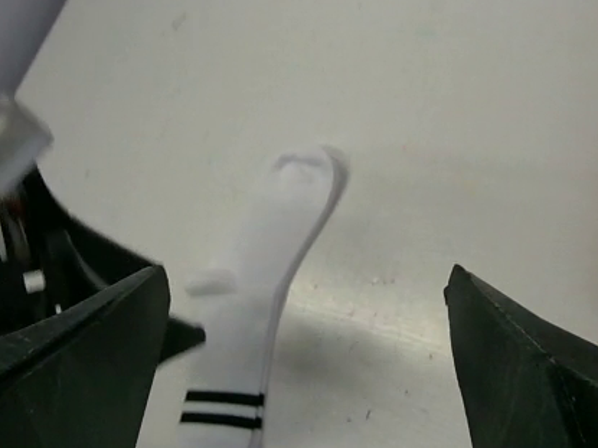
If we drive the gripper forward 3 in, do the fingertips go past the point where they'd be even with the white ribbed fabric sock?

No.

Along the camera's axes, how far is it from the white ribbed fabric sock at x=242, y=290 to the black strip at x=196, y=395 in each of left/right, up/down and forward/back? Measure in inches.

left: 1.4; down: 3.5; back: 0.9

